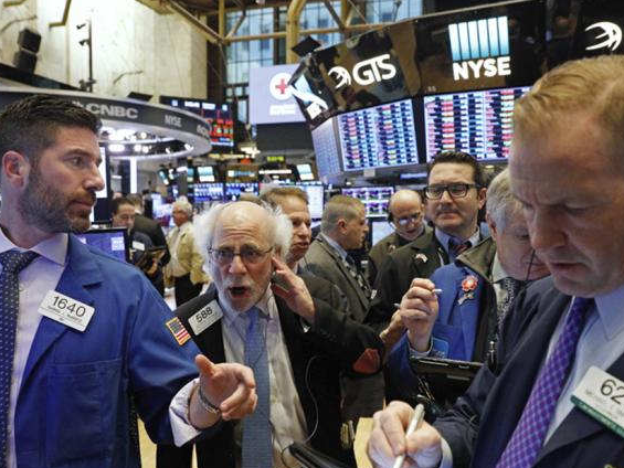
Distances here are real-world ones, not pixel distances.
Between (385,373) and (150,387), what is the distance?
4.21 feet

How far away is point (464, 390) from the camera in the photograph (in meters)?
1.69

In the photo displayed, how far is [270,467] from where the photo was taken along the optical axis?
5.98 feet

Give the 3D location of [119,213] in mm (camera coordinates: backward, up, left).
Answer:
(-6229, 238, 2238)

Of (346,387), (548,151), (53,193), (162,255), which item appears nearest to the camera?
(548,151)

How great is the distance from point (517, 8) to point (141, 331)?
15.9ft

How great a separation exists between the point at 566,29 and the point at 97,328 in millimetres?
5039

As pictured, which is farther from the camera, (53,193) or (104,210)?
(104,210)

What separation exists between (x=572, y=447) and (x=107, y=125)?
32.0 feet

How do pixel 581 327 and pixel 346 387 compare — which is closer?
pixel 581 327

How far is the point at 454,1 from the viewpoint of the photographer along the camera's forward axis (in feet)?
51.0

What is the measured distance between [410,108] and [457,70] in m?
0.66

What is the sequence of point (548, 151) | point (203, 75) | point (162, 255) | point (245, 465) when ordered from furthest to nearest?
point (203, 75) → point (162, 255) → point (245, 465) → point (548, 151)

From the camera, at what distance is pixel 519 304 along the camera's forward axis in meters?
1.29

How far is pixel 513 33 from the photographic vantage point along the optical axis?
513cm

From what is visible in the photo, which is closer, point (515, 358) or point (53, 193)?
point (515, 358)

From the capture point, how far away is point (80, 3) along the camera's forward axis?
48.4 ft

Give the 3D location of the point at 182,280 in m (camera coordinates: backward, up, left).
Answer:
(-6.44, -0.56, 1.55)

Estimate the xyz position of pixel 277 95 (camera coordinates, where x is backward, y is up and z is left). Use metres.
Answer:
(-13.05, 3.34, 0.83)

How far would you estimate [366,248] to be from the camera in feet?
23.6

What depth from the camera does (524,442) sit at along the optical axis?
37.6 inches

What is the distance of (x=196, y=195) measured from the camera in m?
12.6

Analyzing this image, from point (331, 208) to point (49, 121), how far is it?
2612 mm
